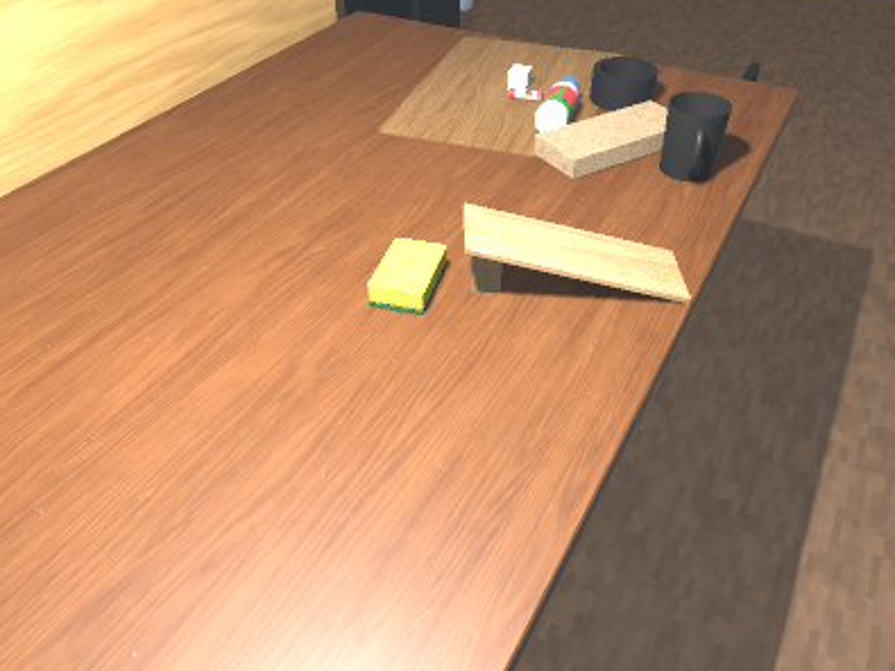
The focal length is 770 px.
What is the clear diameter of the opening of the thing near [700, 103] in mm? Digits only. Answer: 74
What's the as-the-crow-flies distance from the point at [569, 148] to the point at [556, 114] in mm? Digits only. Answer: 94
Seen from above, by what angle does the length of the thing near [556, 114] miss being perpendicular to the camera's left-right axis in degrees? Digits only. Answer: 19
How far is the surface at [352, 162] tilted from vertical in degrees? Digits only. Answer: 90
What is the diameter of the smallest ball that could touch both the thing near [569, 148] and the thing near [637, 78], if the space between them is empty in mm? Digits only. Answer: 28
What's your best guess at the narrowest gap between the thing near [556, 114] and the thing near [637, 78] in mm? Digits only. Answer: 22
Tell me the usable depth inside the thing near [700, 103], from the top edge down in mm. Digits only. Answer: 84
